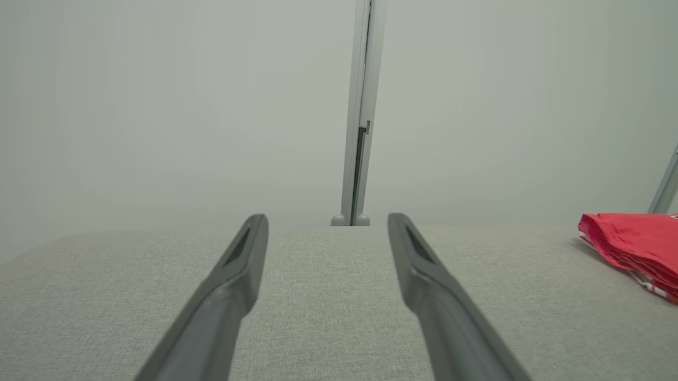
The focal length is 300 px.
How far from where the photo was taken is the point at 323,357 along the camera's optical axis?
0.813 feet

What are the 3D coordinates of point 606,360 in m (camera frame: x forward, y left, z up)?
(0.263, -0.249, -0.158)

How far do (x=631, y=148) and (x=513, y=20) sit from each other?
0.542 metres

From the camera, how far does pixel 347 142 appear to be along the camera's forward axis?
78.6 centimetres

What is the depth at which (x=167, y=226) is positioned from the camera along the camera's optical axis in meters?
0.793

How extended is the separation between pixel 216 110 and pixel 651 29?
113.5 centimetres

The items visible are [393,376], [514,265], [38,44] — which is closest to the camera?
[393,376]

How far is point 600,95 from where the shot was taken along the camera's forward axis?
80.4 cm

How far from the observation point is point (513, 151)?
840mm

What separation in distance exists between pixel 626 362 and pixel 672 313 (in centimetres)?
14.9

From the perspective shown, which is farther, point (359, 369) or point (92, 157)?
point (92, 157)

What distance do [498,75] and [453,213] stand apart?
0.388 metres

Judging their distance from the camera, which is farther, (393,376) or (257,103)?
(257,103)

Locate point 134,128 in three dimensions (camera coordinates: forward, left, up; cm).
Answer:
(71.0, 48.7, 14.9)

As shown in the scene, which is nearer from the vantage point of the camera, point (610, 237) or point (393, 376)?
point (393, 376)

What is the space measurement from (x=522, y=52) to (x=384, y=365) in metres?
0.827

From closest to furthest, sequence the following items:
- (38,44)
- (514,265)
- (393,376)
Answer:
(393,376) < (514,265) < (38,44)

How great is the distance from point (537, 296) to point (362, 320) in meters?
0.215

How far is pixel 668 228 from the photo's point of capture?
0.434m

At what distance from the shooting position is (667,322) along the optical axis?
0.316m

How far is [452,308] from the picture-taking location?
67 mm

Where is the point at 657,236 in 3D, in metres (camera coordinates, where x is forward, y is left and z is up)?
(0.420, -0.468, -0.067)

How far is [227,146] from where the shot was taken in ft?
2.464
